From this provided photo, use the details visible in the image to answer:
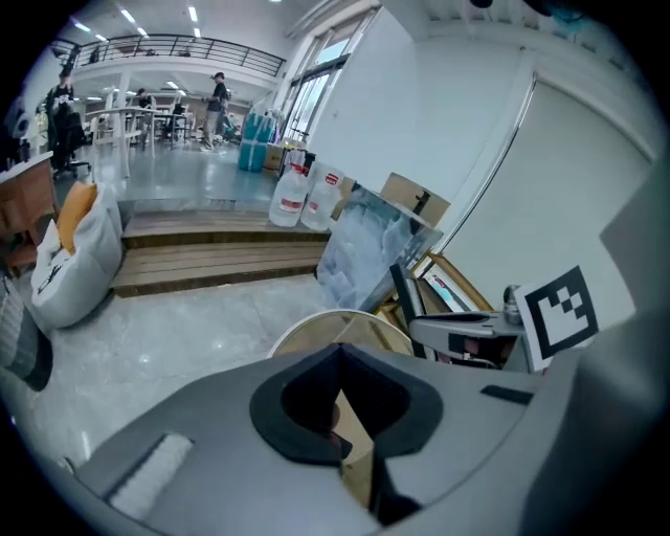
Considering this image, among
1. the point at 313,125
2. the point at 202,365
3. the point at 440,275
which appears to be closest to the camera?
the point at 202,365

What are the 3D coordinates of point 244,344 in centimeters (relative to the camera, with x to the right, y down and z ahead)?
(-47.9, 41.1, 69.6)

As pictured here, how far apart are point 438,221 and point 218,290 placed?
1555mm

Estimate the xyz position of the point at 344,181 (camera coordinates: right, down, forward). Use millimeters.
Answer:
(83, -945, 1657)

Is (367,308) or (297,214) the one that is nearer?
(367,308)

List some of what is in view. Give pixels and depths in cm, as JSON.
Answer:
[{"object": "table", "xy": [313, 333], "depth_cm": 46.4}]

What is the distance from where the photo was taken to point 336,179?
1.361m

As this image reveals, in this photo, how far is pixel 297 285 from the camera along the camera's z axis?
117.3 cm

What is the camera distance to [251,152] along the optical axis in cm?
188.9

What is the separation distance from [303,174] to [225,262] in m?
0.908

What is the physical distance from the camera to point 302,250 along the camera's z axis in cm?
137.0

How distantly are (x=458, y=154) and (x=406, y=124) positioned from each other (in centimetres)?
56.7

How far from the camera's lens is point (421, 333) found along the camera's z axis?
0.159 metres

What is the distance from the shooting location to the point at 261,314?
2.853ft

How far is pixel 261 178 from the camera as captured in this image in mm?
1932

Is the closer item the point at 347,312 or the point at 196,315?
the point at 347,312

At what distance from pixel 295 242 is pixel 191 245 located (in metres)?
0.847

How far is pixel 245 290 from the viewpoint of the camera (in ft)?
3.079
